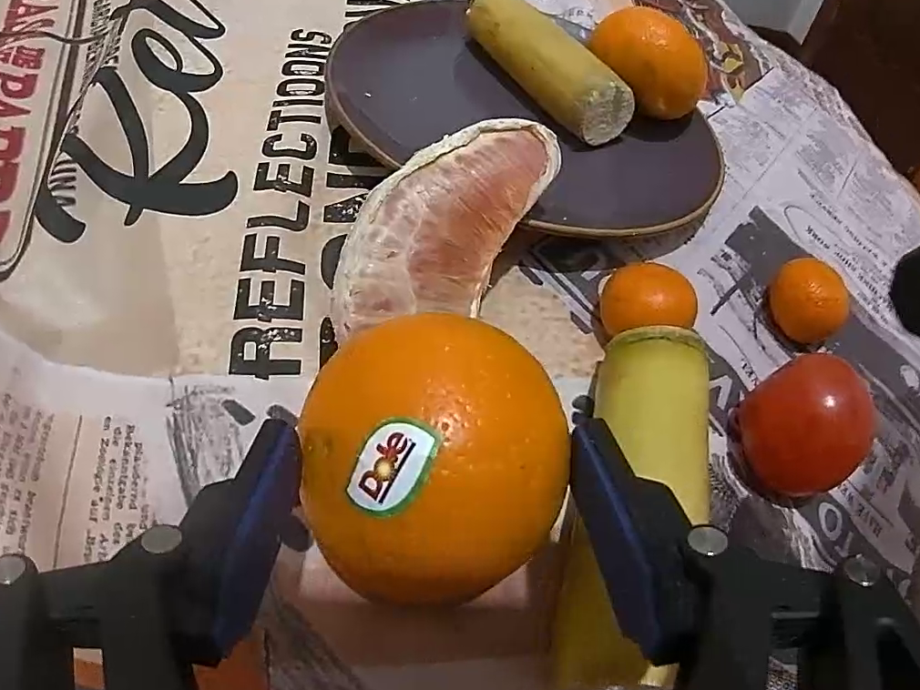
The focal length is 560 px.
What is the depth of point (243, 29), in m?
0.285
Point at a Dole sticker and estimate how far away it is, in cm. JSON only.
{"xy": [391, 469], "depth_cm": 9.9}
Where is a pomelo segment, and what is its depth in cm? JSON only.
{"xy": [451, 229], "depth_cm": 16.7}
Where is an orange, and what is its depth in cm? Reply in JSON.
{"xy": [651, 61], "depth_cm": 23.6}
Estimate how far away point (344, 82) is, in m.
0.234
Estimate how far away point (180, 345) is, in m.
0.165
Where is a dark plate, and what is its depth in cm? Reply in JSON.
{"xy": [419, 84], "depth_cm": 25.7}
